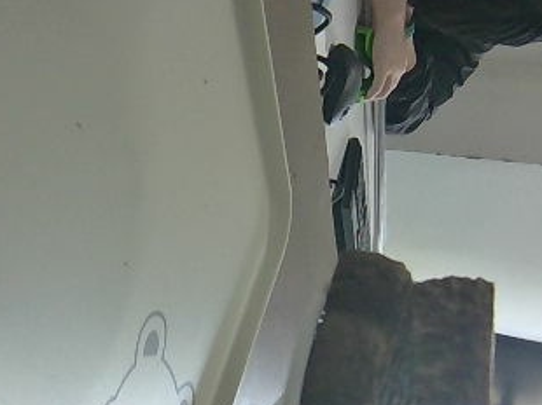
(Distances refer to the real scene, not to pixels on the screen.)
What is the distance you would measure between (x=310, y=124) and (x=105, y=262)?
326 mm

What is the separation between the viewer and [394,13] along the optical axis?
4.120ft

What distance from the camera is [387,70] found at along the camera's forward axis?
131.1 cm

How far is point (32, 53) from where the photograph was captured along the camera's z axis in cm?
25.6

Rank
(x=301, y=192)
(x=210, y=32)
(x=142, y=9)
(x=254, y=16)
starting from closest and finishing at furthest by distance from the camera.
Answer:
(x=142, y=9), (x=210, y=32), (x=254, y=16), (x=301, y=192)

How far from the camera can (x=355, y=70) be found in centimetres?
115.4

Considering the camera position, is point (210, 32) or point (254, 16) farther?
point (254, 16)

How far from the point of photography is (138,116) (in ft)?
1.099

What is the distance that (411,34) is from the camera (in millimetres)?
1326

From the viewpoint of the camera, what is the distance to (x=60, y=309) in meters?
0.288

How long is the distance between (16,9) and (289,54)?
1.014ft

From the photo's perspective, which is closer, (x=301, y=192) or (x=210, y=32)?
(x=210, y=32)

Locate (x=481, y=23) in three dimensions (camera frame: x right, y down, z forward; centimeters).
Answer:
(30.9, -26.2, 126.2)

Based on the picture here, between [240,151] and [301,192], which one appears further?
[301,192]

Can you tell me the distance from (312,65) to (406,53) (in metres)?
0.759

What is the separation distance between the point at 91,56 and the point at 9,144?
0.194 ft

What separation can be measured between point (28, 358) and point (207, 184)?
0.169 m

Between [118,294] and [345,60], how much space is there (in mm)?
849

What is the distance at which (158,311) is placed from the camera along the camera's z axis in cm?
37.7

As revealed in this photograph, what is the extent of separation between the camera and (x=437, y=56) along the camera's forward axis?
4.765ft

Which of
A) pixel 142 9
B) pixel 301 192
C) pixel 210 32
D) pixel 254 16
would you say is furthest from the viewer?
pixel 301 192

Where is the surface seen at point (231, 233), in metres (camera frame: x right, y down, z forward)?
(-0.023, 0.018, 0.468)

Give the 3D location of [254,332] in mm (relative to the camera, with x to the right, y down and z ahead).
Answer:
(-10, 81, 502)
